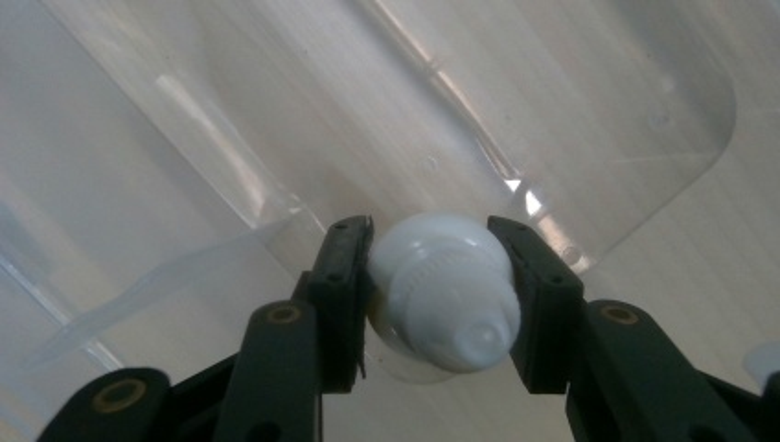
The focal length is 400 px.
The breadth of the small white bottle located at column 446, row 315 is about 1.0 inches.
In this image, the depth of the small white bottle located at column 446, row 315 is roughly 2.6 inches.
